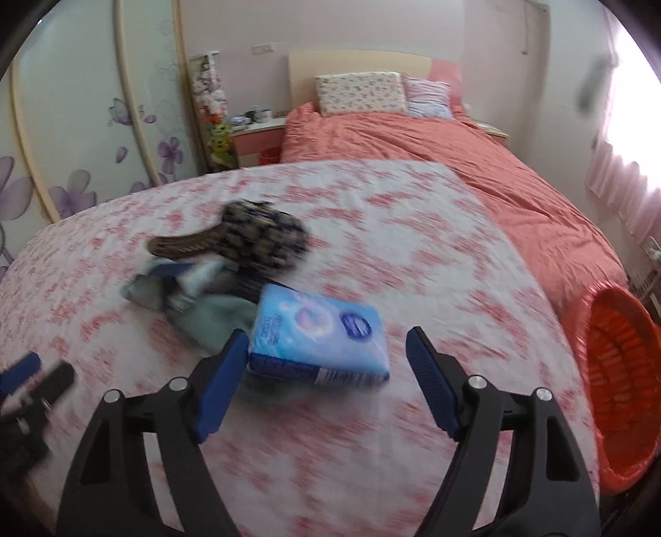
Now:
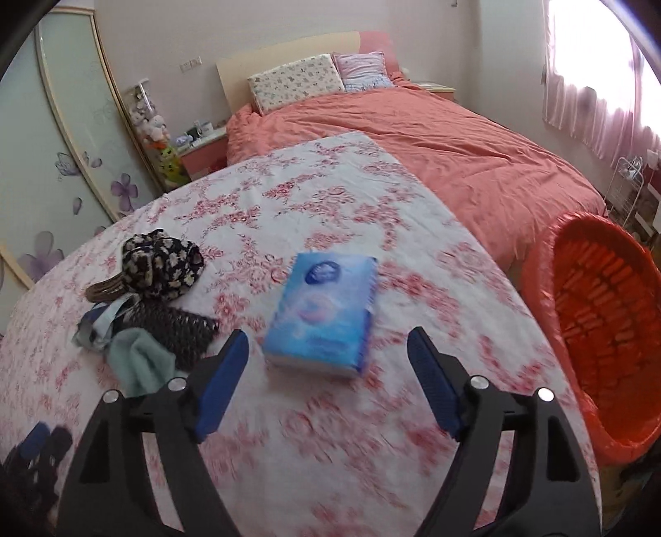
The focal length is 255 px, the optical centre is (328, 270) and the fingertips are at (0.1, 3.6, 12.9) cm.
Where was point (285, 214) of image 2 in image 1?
[390, 225]
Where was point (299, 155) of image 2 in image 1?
[394, 172]
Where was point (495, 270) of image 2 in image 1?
[552, 315]
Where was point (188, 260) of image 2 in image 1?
[299, 241]
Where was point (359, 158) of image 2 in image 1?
[448, 191]
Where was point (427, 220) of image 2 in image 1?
[506, 262]
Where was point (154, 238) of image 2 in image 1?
[265, 209]
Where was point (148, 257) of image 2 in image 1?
[270, 226]
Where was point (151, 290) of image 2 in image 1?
[255, 260]
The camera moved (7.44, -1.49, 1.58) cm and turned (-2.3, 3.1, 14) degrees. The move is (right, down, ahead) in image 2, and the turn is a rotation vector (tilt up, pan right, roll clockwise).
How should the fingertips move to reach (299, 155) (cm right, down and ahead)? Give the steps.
In image 1: (394, 172)
Lens distortion: too large to triangulate
Depth by eye ≈ 31.5 cm
Right of the camera ≈ -3.9 cm
Down from the camera ≈ -15.4 cm
Offset = (right, down, depth) - fingertips = (-3.9, -15.4, 31.5) - (0.1, 3.6, 12.9) = (-4.0, -19.0, 18.6) cm
Is that point where the fingertips would close? no
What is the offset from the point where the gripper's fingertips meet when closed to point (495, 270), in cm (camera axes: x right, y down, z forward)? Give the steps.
In image 1: (552, 315)
Lens distortion: too large to triangulate
Depth by eye ≈ 15.3 cm
Right of the camera ≈ 11.8 cm
Down from the camera ≈ 0.0 cm
Offset = (right, down, depth) - fingertips = (11.8, 0.0, 15.3) - (0.1, 3.6, 12.9) = (11.7, -3.6, 2.4) cm
Is that point where the fingertips would close? no
